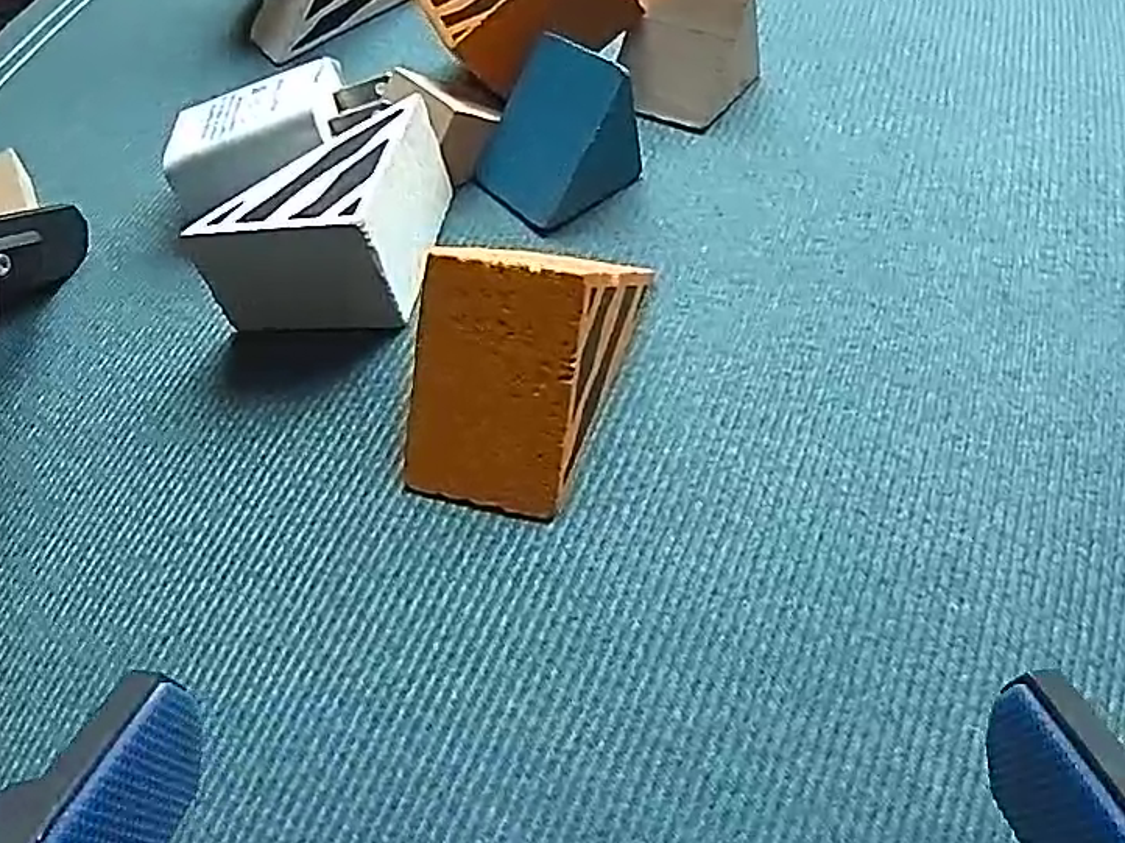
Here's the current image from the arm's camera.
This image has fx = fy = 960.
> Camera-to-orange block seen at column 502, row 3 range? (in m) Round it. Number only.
0.21
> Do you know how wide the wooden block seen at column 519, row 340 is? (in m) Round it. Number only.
0.03
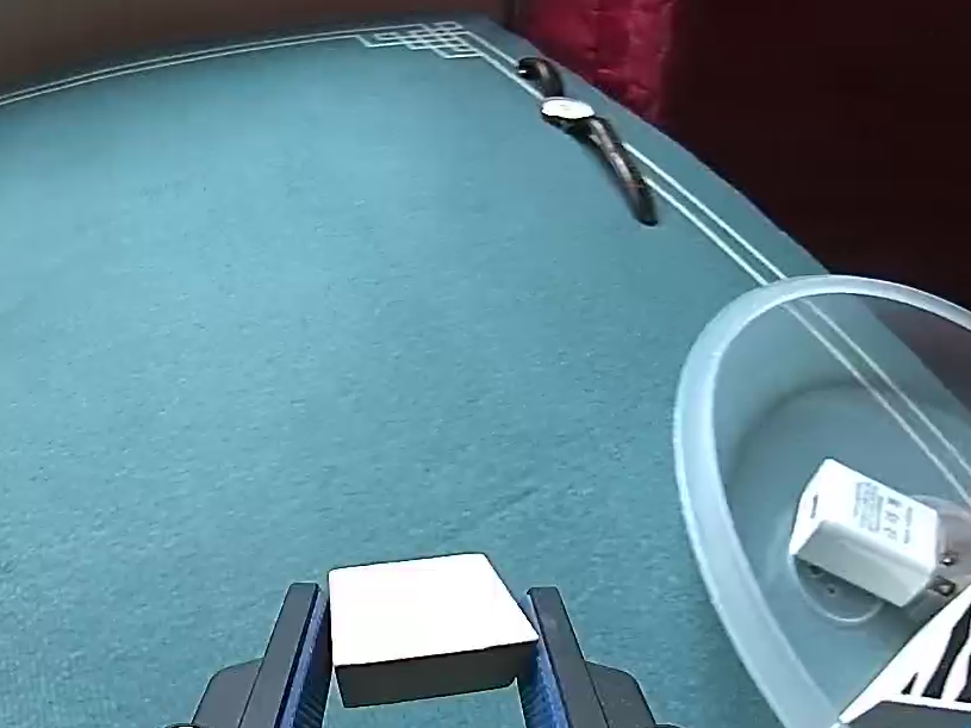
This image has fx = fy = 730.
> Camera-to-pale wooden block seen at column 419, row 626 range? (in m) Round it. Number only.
0.11
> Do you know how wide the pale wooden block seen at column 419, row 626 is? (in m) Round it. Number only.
0.03
